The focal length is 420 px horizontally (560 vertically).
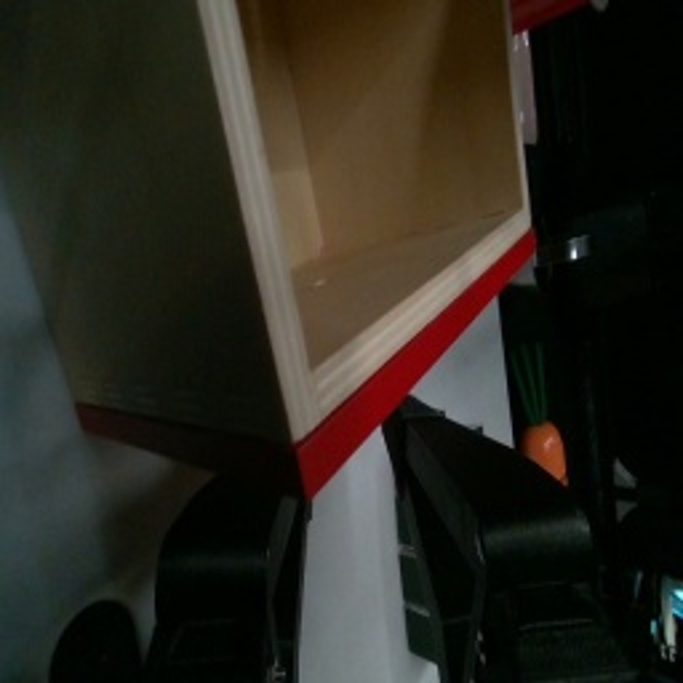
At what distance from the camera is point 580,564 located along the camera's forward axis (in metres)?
0.07

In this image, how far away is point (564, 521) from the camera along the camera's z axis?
0.239ft

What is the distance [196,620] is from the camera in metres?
0.07

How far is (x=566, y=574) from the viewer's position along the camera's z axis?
72mm

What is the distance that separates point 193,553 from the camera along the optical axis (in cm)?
7.1
